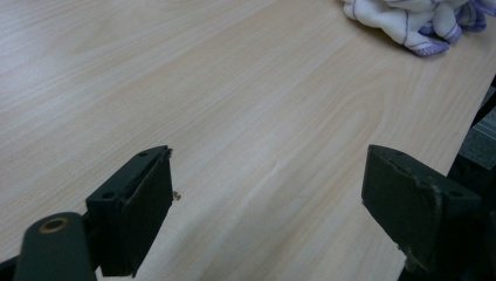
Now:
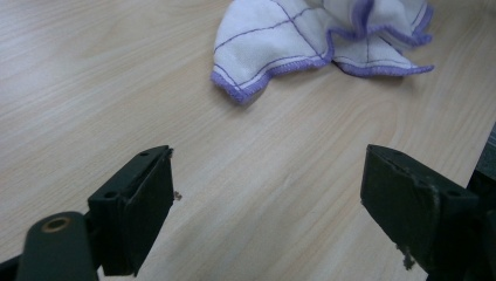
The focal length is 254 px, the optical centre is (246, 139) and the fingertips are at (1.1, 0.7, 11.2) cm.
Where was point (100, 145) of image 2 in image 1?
[93, 137]
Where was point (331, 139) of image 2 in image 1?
[319, 128]
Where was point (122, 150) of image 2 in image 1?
[115, 141]
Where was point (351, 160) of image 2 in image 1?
[338, 147]
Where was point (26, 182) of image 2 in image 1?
[22, 173]
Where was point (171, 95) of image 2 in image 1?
[162, 88]
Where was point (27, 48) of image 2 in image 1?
[20, 45]
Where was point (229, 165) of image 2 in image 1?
[219, 154]
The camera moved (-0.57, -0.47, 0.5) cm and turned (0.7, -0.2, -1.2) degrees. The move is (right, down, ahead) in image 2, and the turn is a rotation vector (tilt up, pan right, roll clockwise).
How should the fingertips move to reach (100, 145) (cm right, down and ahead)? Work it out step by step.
Match in image 1: (93, 137)
Lens distortion: small
Without the rotation = (93, 137) rotated by (-0.7, 0.2, 1.2) degrees = (94, 137)
Disparity in y = 137 - 145 = -8 px, too small to triangulate
Depth by eye: about 13.8 cm
Right of the camera = (x - centre x) * depth / focal length = (100 - 246) * 13.8 / 254 = -7.9 cm
Down from the camera = (y - centre y) * depth / focal length = (145 - 139) * 13.8 / 254 = 0.3 cm
From the fingertips = (right, down, depth) - fingertips = (-7.9, 0.3, 13.8) - (1.1, 0.7, 11.2) = (-9.0, -0.4, 2.6) cm
Would the fingertips close on that exact spot? no
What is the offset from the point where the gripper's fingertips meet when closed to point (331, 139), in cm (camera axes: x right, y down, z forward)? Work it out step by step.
Match in image 1: (319, 128)
Lens distortion: small
Without the rotation = (319, 128) rotated by (-0.7, 0.2, 1.2) degrees = (320, 133)
Disparity in x = 320 - 331 = -11 px
Pixels from centre = 320 - 246 = 74 px
Depth = (focal length * move right - pixels from centre * move ahead) / disparity = (254 * (-0.57) - 74 * 0.5) / (-11) = (-144.78 - 37) / (-11) = -181.78 / (-11) = 16.5 cm
Right of the camera = (x - centre x) * depth / focal length = (331 - 246) * 16.5 / 254 = 5.5 cm
Down from the camera = (y - centre y) * depth / focal length = (139 - 139) * 16.5 / 254 = 0.0 cm
From the fingertips = (right, down, depth) - fingertips = (5.5, 0.0, 16.5) - (1.1, 0.7, 11.2) = (4.4, -0.7, 5.3) cm
Would the fingertips close on that exact spot? no
